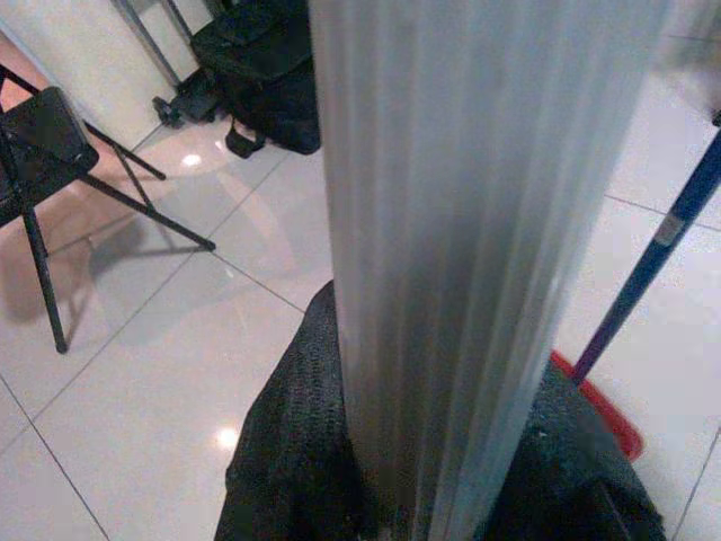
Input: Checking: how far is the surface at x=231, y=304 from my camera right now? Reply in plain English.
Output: The depth of the surface at x=231, y=304 is 41.4 in.
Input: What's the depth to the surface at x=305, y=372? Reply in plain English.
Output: The surface at x=305, y=372 lies at roughly 2.5 in from the camera.
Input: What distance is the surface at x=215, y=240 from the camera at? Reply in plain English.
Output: Measured from the camera, the surface at x=215, y=240 is 46.2 in away.
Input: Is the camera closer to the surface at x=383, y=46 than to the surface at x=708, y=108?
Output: Yes
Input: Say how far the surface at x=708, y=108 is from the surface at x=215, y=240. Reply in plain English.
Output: As the crow flies, the surface at x=708, y=108 to the surface at x=215, y=240 is 46.0 in.
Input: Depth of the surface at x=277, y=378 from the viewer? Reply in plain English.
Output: The camera is separated from the surface at x=277, y=378 by 2.6 in.
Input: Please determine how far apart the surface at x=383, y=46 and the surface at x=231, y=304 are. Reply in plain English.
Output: In the real scene, the surface at x=383, y=46 and the surface at x=231, y=304 are separated by 41.5 in, point to point.
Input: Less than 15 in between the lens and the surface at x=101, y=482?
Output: No
